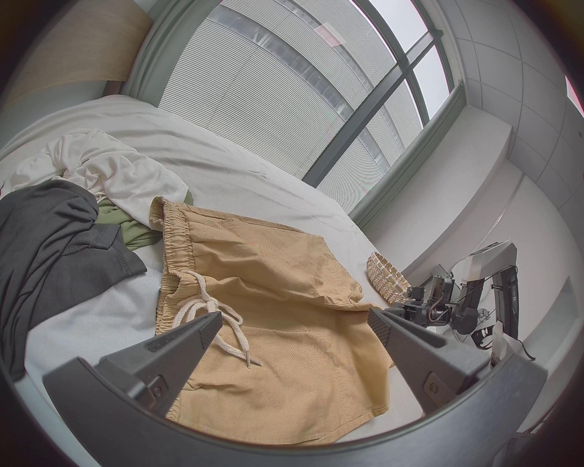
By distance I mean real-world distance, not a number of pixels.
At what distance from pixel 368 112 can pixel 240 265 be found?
5.031ft

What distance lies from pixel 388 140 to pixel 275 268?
1782 millimetres

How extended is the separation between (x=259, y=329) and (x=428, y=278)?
2607 mm

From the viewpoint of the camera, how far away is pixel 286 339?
0.194 meters

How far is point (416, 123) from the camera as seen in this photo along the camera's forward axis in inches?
47.46

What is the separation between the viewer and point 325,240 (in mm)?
561

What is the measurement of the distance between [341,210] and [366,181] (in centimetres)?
55.0

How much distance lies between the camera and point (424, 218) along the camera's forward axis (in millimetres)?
1519

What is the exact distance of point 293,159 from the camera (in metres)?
1.293

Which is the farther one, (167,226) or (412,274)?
(412,274)

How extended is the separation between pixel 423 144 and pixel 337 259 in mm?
1967

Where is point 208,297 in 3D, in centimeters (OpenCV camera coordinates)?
(-8.4, 6.4, 14.1)

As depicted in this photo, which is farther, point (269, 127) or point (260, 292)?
point (269, 127)

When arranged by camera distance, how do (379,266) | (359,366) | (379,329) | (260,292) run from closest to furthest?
(379,329)
(260,292)
(359,366)
(379,266)

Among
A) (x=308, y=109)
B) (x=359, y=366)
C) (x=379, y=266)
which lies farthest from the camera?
(x=308, y=109)

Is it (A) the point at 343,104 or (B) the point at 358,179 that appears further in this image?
(B) the point at 358,179

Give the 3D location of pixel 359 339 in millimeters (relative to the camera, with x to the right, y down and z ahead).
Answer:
(124, 190, 238)

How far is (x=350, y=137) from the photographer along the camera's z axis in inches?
45.81

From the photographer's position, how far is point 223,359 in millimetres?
126

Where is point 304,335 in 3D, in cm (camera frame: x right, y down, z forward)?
(2.1, 15.6, 21.6)

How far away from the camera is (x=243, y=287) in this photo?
0.179 metres

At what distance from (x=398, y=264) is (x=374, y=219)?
65.6 centimetres

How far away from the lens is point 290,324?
0.714ft
